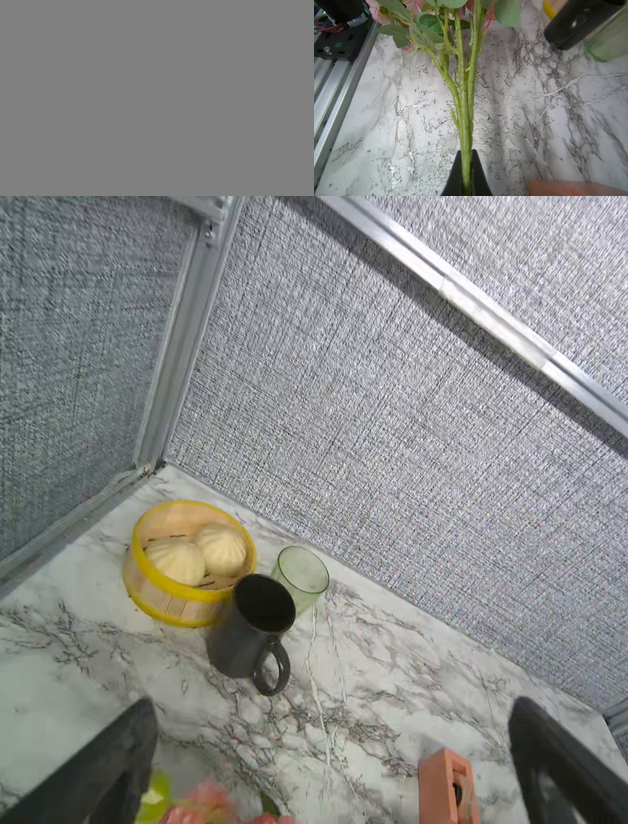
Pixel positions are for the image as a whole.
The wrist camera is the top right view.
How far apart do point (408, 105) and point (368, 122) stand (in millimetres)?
63

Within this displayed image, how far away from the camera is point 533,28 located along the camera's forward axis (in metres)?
0.302

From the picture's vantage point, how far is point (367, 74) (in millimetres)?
203

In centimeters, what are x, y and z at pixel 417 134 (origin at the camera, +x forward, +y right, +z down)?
(17.5, -8.0, 5.9)

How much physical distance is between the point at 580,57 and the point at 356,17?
525 millimetres

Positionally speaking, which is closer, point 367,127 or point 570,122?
point 367,127

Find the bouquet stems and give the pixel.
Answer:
(465,102)

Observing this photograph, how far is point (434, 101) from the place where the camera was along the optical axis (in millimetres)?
198

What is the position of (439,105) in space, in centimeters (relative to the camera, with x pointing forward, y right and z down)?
(19.6, -5.0, 1.7)

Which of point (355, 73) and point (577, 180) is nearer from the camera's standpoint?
point (577, 180)

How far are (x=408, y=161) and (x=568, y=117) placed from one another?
11.58 inches

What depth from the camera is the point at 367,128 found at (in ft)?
0.560

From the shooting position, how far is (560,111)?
219 millimetres

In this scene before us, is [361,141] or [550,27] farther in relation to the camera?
[550,27]

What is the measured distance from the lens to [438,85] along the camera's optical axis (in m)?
0.210

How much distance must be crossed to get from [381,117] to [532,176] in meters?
0.257

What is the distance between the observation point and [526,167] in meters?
0.176

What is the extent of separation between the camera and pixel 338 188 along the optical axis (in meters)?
0.142
